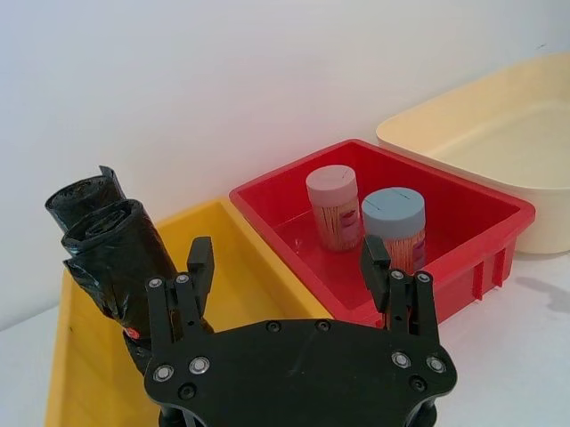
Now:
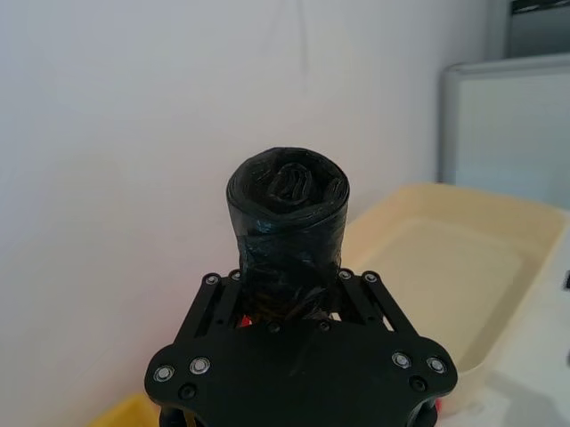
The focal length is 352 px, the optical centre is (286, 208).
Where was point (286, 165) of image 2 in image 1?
moved
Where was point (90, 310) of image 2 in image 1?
[145, 130]
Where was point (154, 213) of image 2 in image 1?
[207, 44]
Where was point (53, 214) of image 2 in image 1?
[114, 24]
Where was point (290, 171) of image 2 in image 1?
moved
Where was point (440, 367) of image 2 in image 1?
on the gripper
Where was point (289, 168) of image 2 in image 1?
moved
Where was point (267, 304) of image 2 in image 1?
moved
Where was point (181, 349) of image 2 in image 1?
on the gripper
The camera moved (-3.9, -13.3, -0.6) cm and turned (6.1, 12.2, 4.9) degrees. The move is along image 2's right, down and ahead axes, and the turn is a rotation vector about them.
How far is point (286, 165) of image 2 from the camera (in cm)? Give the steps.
In image 1: it moved, so can't triangulate
Depth: about 14.0 cm
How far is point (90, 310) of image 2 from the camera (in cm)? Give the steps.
In image 1: (145, 130)
Lens distortion: small
Corrected for the turn = (145, 130) rotated by (-6.1, -12.2, -4.9) degrees = (46, 179)
Shift in y = 179 - 310 = -131 px
Pixels from centre = 179 - 208 = -29 px
Depth = (focal length * move down - pixels from centre * move ahead) / shift = (352 * (-13.3) - (-29) * (-0.6)) / (-131) = (-4681.6 - 17.4) / (-131) = -4699 / (-131) = 35.9 cm
